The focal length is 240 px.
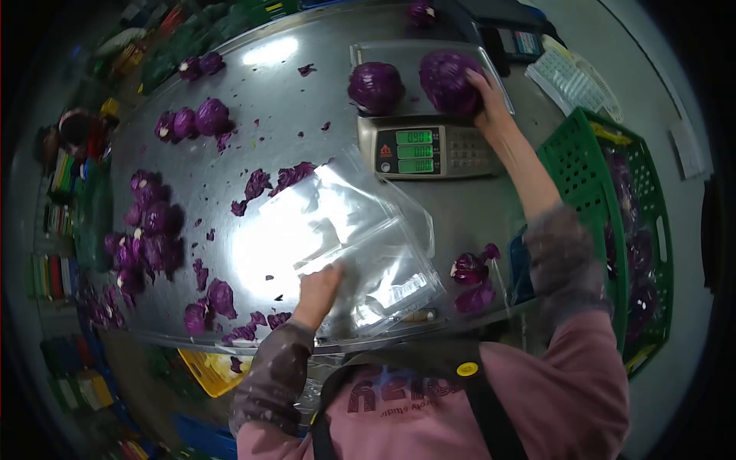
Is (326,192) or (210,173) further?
(210,173)

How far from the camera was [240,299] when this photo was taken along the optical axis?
0.513 meters

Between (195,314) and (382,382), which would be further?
(195,314)

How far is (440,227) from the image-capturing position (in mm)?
477

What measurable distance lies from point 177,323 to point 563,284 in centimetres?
90.5

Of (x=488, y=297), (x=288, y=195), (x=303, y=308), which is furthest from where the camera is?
(x=288, y=195)

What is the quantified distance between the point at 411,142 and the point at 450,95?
0.563 feet

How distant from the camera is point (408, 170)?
1.528ft

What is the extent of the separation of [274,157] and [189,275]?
41.6 cm

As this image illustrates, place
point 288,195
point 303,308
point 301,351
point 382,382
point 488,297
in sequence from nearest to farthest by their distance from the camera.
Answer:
point 382,382 → point 301,351 → point 303,308 → point 488,297 → point 288,195

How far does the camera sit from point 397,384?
0.220m

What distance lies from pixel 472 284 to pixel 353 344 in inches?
10.94

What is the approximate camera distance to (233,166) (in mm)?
549

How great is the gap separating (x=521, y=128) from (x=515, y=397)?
2.526 ft

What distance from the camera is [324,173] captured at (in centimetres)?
50.1

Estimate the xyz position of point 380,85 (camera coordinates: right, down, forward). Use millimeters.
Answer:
(31, -240, 320)

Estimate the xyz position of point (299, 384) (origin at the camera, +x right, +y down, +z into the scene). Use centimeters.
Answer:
(-9.7, 23.5, 30.9)

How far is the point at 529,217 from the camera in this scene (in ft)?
0.866

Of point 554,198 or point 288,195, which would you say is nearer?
point 554,198

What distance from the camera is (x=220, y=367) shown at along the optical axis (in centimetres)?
114.7

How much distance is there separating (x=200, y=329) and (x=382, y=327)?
1.610 ft

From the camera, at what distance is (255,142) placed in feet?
1.797

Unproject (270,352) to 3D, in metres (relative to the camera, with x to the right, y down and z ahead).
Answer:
(-0.133, 0.171, 0.295)
